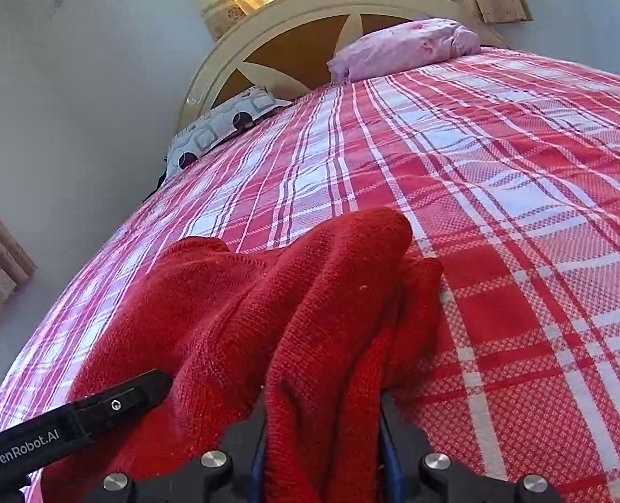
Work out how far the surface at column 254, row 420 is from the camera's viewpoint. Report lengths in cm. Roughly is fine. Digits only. 9
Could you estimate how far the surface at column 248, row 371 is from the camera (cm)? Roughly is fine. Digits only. 12
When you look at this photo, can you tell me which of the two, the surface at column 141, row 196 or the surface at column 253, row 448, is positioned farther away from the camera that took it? surface at column 141, row 196
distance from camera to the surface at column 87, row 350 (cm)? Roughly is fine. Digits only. 34
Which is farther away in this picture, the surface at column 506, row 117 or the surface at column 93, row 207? surface at column 93, row 207
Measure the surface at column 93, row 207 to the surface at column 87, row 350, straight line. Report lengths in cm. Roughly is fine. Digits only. 174
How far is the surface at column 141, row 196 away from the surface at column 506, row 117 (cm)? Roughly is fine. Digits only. 216
